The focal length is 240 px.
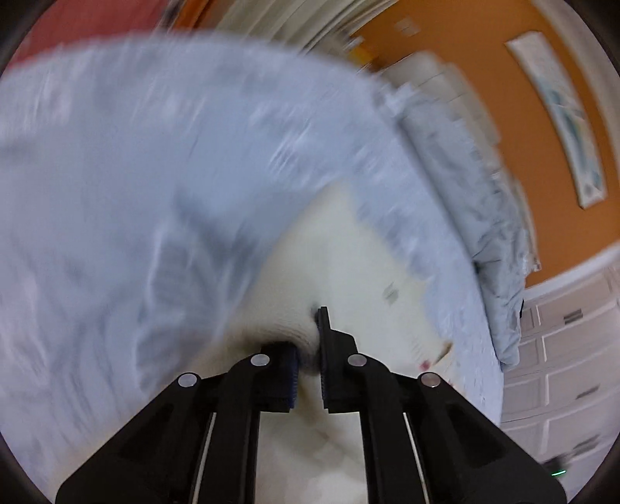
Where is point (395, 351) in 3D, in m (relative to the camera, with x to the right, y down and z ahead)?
(0.097, 0.111, 0.239)

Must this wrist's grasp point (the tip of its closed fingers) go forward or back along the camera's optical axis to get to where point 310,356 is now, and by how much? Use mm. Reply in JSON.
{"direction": "back", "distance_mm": 32}

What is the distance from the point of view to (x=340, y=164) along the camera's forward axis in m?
0.32

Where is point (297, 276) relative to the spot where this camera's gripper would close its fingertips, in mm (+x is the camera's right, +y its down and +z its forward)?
(-7, -20, 13)

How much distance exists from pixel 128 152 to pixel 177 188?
0.05 metres

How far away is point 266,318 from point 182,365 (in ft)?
0.21

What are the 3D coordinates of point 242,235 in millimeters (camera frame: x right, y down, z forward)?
(-50, -13, 176)

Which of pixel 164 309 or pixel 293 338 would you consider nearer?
pixel 293 338

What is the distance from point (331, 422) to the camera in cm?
14.9

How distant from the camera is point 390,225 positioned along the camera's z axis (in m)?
0.36

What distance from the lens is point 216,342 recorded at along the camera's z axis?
13.4cm

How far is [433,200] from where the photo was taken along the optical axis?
0.67 meters

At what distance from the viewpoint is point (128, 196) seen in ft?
0.40

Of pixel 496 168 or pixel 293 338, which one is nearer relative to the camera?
pixel 293 338

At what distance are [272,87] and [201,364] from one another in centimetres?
35.0

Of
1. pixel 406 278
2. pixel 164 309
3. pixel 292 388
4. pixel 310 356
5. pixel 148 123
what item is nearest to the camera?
pixel 292 388

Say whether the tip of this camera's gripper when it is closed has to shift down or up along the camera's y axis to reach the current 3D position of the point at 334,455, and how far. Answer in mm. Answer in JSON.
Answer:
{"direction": "down", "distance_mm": 122}

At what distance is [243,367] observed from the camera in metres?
0.07

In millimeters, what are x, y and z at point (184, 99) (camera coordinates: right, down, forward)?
(-123, -150, 175)

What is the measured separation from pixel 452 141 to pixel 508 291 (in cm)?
80.2

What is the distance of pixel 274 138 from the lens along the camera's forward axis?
0.24 metres

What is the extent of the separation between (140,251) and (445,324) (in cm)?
48.2

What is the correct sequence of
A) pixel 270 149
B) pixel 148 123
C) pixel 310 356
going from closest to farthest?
pixel 310 356
pixel 148 123
pixel 270 149

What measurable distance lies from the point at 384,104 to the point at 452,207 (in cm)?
41.3

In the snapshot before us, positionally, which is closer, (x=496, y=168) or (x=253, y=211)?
(x=253, y=211)

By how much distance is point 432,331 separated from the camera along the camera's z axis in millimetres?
329

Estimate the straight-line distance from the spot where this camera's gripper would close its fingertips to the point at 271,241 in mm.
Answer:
82
